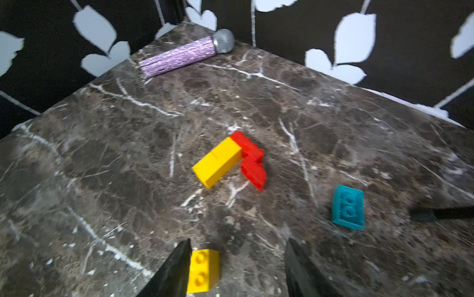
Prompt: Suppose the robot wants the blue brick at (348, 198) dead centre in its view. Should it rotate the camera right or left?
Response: Right

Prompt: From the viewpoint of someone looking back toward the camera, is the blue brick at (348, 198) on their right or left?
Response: Left

